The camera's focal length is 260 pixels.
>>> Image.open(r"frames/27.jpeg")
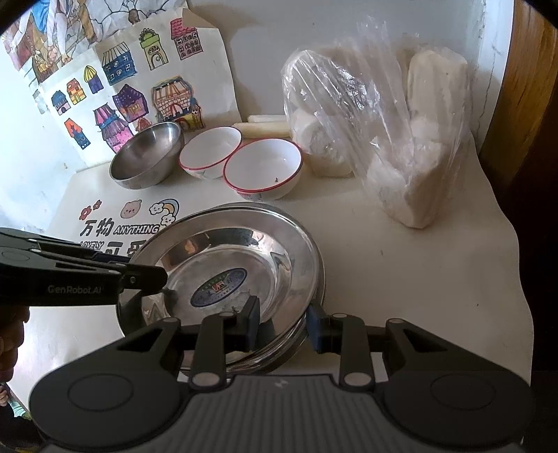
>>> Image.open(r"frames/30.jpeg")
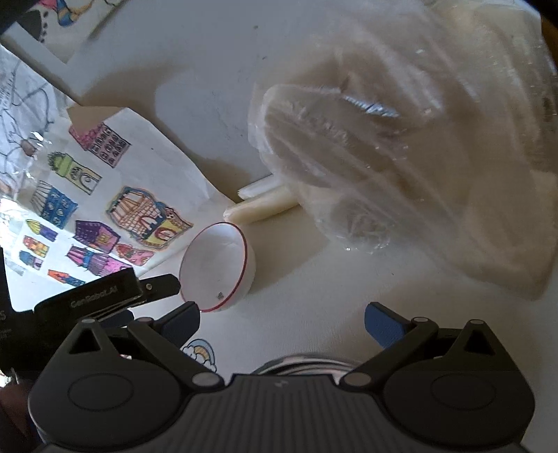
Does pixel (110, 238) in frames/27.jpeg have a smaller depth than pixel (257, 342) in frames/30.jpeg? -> nope
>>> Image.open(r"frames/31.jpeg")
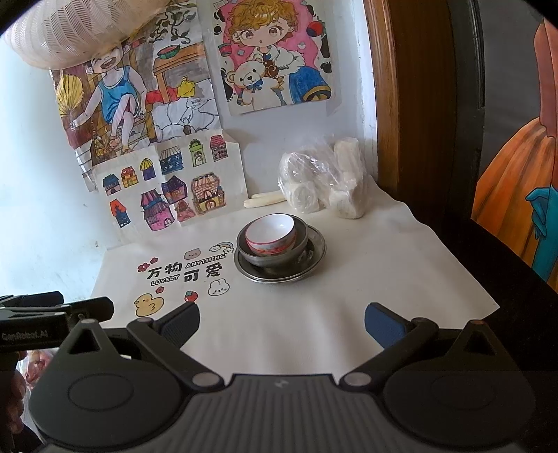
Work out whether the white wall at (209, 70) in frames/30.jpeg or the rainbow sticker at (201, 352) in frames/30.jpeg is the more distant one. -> rainbow sticker
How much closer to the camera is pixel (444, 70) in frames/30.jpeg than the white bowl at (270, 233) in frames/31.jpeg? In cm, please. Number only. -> 37.4
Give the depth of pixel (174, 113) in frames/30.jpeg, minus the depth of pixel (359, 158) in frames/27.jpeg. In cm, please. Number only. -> -7.1
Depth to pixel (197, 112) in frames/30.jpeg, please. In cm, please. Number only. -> 18.4
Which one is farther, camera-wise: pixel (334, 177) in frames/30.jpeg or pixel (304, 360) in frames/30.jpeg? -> pixel (304, 360) in frames/30.jpeg
